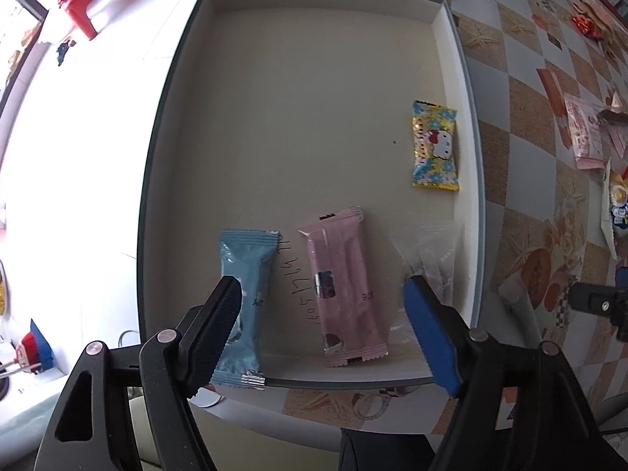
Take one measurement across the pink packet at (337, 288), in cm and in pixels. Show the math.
Actual span: about 3.0 cm
Endpoints: (317, 293), (368, 282)
Span in pixels = sqrt((368 - 317)^2 + (293 - 282)^2) = 52 px
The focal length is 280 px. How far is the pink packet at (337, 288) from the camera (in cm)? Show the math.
Distance from the camera = focal length * actual span / span in pixels = 280 * 3.0 / 52 = 16.2 cm
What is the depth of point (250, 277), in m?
0.146
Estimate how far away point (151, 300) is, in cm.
13.9
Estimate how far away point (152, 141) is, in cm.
14.0
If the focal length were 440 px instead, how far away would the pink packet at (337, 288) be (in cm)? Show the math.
Distance from the camera = focal length * actual span / span in pixels = 440 * 3.0 / 52 = 25.4 cm
